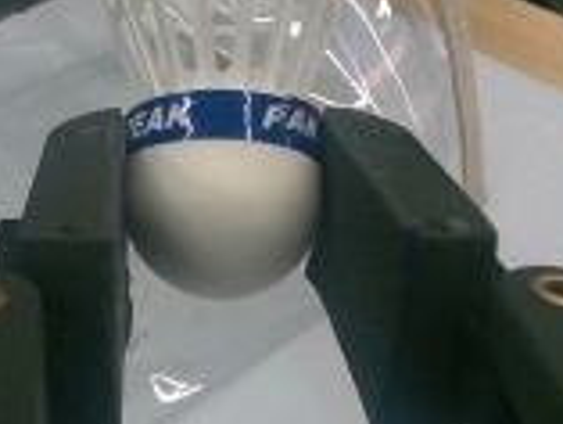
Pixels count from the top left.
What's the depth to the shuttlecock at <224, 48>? The camera is separated from the shuttlecock at <224, 48> by 10.8 cm.
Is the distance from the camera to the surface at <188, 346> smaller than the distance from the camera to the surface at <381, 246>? no
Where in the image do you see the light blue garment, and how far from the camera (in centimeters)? I don't see a light blue garment.
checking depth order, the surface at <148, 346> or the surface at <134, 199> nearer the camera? Depth-wise, of the surface at <148, 346> and the surface at <134, 199>, the nearer is the surface at <134, 199>.
